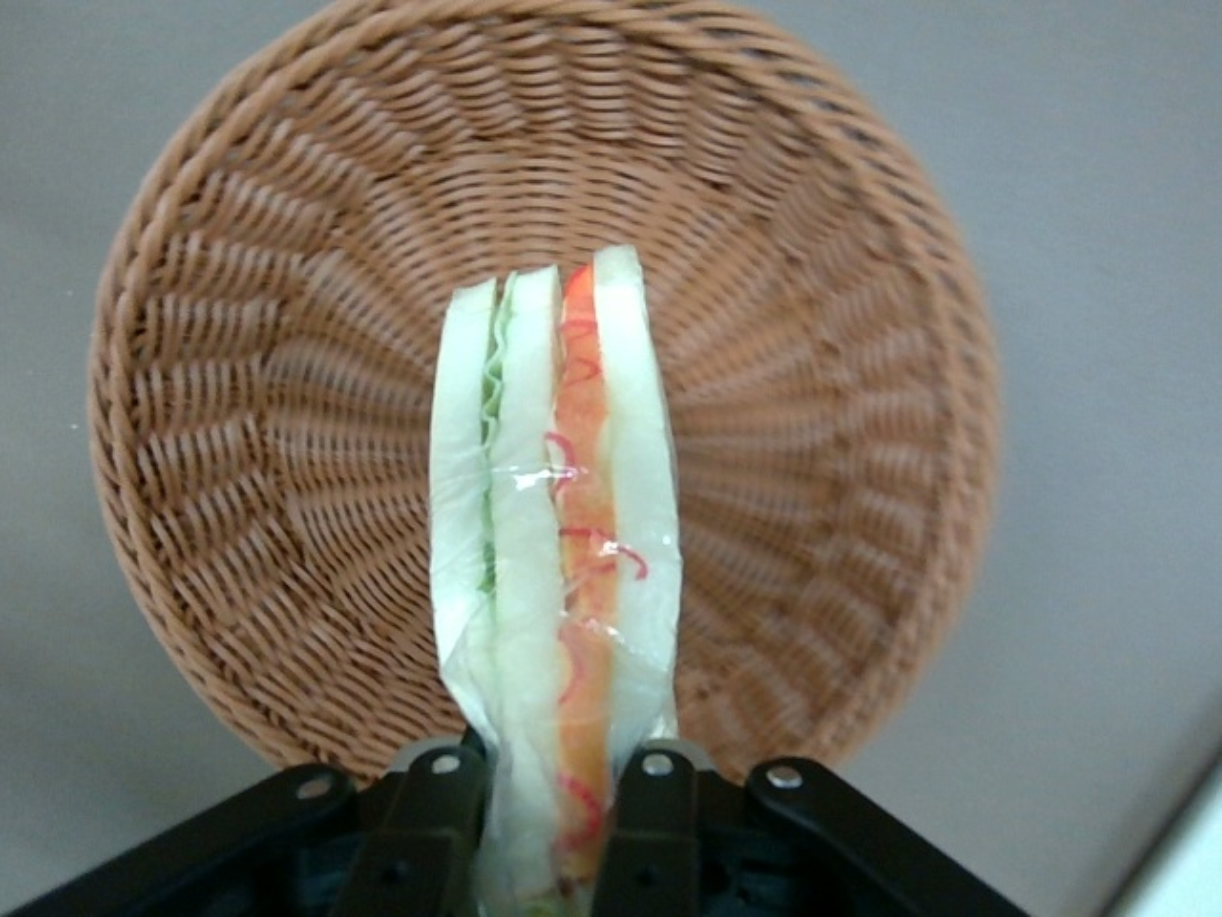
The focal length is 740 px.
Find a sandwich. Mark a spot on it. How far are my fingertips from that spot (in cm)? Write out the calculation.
Where the fingertips would meet: pixel (561, 705), depth ≈ 16.3 cm
Sandwich: pixel (554, 574), depth ≈ 14.6 cm
Ahead = object depth - fingertip depth = 14.6 - 16.3 = -1.7 cm
Right of the fingertips ≈ 0.0 cm
Down from the fingertips ≈ -3.2 cm
Straight-line distance = sqrt(ahead^2 + right^2 + down^2) = sqrt((-1.7)^2 + 0.0^2 + (-3.2)^2) = 3.6 cm
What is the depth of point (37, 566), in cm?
31.2
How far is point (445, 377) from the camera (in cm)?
16.7
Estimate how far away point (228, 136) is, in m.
0.218
